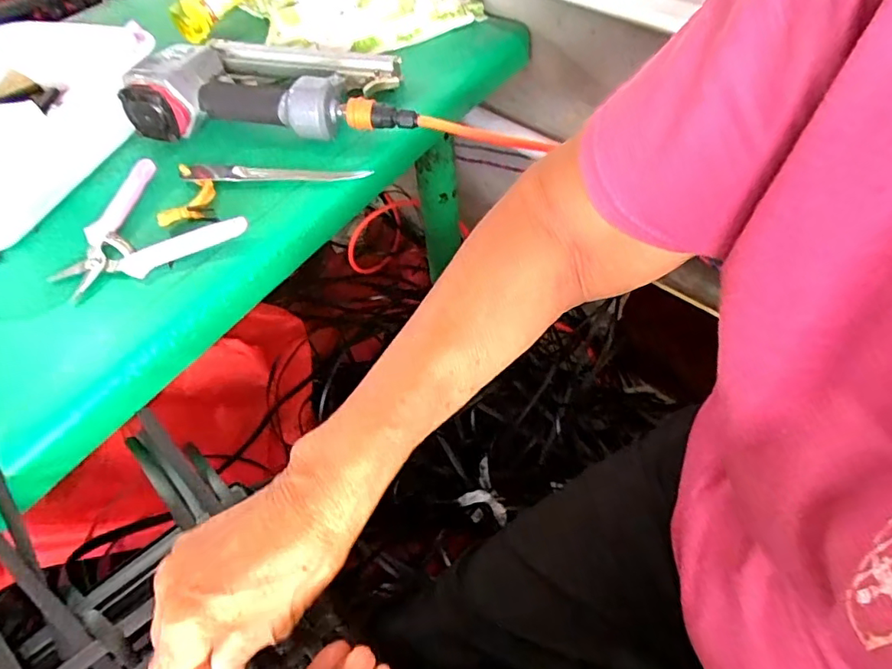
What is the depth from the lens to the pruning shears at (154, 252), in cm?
42.7
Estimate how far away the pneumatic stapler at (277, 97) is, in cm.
51.7
